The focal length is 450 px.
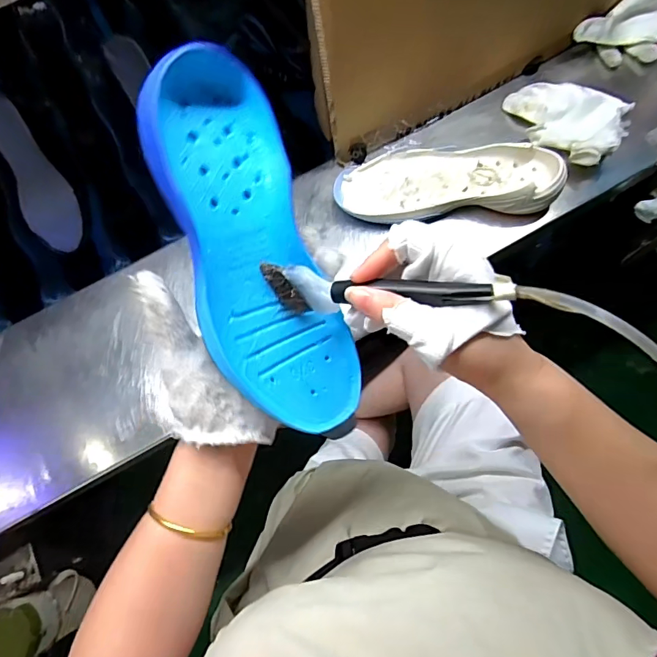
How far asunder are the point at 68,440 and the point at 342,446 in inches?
14.69

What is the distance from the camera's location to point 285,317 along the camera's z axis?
33.0 cm

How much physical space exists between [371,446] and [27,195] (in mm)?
643

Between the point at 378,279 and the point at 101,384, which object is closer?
the point at 378,279

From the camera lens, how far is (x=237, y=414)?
31.9 centimetres

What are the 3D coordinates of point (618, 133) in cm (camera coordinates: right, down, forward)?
(36.2, -24.4, 56.5)

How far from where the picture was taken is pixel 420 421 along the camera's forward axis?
61.8cm

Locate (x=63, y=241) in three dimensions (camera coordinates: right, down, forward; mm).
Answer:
(-406, -133, 693)

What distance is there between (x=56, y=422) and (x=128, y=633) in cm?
35.4

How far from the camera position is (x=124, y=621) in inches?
11.67

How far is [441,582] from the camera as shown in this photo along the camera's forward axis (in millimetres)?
240

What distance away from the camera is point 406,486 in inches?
17.31

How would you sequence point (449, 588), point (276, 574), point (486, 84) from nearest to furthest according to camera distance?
point (449, 588) < point (276, 574) < point (486, 84)

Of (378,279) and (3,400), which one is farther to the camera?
(3,400)

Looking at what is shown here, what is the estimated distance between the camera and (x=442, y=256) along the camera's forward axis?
264 millimetres

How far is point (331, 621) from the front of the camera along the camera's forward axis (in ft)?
0.77

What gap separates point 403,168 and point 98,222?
470 mm

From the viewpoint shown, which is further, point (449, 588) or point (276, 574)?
point (276, 574)

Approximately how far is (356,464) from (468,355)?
267mm

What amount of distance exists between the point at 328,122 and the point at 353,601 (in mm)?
519

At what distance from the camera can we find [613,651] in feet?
0.67

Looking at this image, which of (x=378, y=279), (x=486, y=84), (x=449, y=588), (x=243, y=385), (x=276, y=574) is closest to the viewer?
(x=449, y=588)

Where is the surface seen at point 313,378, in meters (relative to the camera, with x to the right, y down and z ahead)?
(-0.011, 0.037, 0.333)
